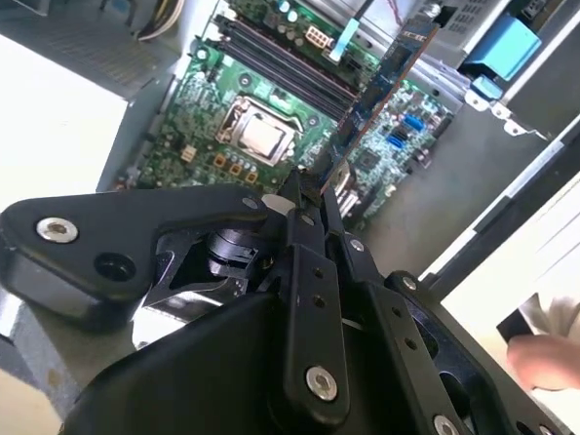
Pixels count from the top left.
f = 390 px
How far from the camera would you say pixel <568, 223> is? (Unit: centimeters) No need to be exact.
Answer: 48 cm.
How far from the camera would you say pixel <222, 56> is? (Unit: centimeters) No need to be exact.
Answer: 34 cm.
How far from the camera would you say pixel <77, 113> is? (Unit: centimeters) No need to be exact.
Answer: 23 cm.
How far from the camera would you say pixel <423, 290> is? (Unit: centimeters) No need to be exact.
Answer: 11 cm.
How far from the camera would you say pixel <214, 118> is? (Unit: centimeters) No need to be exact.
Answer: 37 cm.
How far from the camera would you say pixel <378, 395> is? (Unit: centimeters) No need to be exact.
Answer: 7 cm.
